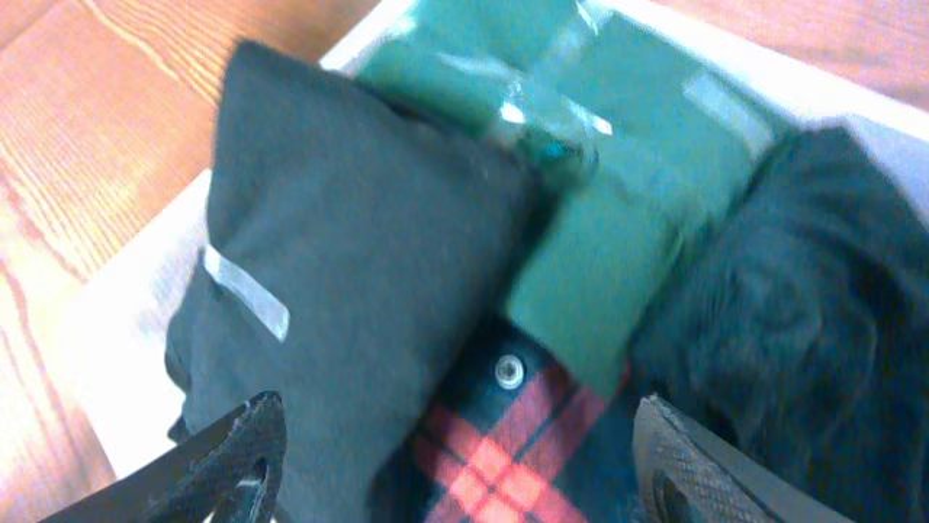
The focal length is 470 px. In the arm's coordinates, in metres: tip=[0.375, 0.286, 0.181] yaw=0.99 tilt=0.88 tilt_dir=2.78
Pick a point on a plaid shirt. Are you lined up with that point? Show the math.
Plaid shirt: at (517, 455)
Where the gripper would land if it went straight down: (519, 451)
Offset right in the image ~ -0.001 m
Offset up in the image ~ -0.001 m
Image right, in the arm's axes = (cos(yaw), sin(yaw)) = (cos(0.99), sin(0.99)) = (0.549, 0.836)
Image up, in the arm's axes = (-sin(yaw), cos(yaw)) = (-0.836, 0.549)
Move = offset right * image right + offset up * image up = -0.001 * (0.549, 0.836) + (-0.001) * (-0.836, 0.549) = (0.000, -0.001) m
Goal = tip + move = (0.375, 0.286) + (0.000, -0.001) = (0.375, 0.285) m
Distance to move = sqrt(0.000**2 + (-0.001)**2) = 0.001 m
Lined up (within 0.02 m)? 0.001 < 0.02, so yes
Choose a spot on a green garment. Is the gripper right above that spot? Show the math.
Green garment: at (543, 73)
Where the gripper would land if it went straight down: (519, 451)
Offset right in the image ~ 0.021 m
Offset up in the image ~ 0.134 m
Image right, in the arm's axes = (cos(yaw), sin(yaw)) = (cos(0.99), sin(0.99)) = (0.549, 0.836)
Image up, in the arm's axes = (-sin(yaw), cos(yaw)) = (-0.836, 0.549)
Move = offset right * image right + offset up * image up = 0.021 * (0.549, 0.836) + 0.134 * (-0.836, 0.549) = (-0.100, 0.091) m
Goal = tip + move = (0.375, 0.286) + (-0.100, 0.091) = (0.275, 0.377) m
Distance to move = sqrt((-0.100)**2 + 0.091**2) = 0.135 m
Lined up (within 0.02 m)? 0.135 >= 0.02, so no
